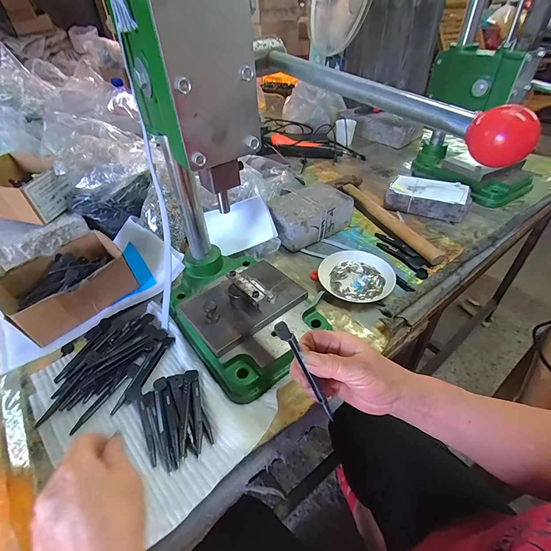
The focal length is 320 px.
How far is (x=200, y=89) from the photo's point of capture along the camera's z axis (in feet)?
0.81

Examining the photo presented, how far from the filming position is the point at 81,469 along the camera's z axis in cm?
23.0

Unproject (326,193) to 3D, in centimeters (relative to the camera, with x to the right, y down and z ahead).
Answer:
(9.9, -15.9, 61.8)

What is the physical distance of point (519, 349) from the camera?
966 millimetres

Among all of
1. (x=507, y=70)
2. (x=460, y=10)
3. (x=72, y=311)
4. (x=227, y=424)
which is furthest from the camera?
(x=460, y=10)

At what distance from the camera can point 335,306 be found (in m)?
0.48

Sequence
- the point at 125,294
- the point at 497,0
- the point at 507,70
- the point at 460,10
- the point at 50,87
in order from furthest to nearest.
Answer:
the point at 497,0 → the point at 460,10 → the point at 50,87 → the point at 507,70 → the point at 125,294

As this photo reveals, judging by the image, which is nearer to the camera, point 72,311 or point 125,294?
point 72,311

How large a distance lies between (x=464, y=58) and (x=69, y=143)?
2.388 ft

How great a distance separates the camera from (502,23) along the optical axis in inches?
60.75

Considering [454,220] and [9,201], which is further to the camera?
[454,220]

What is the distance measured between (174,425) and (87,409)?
11.5 cm

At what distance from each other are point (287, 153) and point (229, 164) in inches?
24.97

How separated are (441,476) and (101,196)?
692 mm

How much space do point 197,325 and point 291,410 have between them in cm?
15.4

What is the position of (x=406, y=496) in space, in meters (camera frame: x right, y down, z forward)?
(0.188, 0.319, 0.458)

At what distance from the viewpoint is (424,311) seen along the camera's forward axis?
47.9 centimetres

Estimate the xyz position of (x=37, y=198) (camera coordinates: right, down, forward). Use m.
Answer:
(-0.384, -0.124, 0.513)

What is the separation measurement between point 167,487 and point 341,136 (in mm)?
900

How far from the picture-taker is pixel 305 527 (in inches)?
27.69

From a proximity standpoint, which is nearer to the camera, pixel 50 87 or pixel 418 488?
pixel 418 488

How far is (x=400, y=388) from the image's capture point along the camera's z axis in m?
0.29

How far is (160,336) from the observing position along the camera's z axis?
444 mm
